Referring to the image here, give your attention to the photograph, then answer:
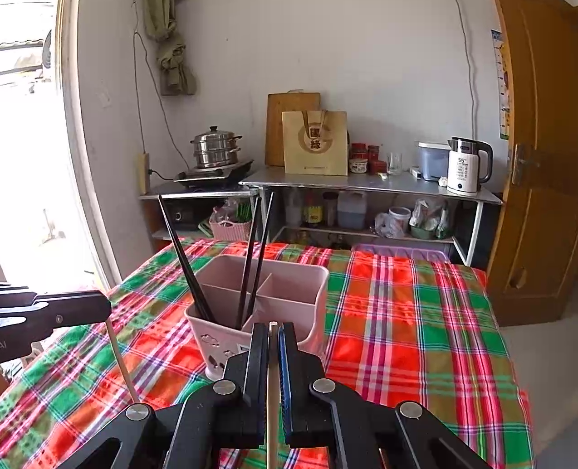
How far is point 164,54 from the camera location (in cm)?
135.3

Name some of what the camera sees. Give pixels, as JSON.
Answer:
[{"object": "pink divided utensil holder", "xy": [295, 302]}, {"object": "window", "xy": [13, 116]}]

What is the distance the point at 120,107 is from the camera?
1.199 metres

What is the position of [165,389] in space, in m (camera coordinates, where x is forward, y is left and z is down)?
(0.302, 0.162, 0.204)

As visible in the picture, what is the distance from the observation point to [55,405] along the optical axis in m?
0.239

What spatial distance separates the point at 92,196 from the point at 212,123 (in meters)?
0.875

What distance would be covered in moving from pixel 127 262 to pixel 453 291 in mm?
1559

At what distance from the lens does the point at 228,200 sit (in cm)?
140.7

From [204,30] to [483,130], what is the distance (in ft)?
5.879

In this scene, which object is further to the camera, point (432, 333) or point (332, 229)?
point (332, 229)

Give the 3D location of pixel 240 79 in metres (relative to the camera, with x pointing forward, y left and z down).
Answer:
(1.511, 0.276, -0.964)

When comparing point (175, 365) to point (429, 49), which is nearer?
point (175, 365)

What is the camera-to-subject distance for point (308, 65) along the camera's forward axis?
1392 mm

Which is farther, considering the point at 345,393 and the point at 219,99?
the point at 219,99

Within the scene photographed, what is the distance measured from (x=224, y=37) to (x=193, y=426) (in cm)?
191.5

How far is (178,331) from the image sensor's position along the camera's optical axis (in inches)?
15.95

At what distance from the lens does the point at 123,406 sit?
0.265m

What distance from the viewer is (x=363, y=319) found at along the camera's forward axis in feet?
1.394
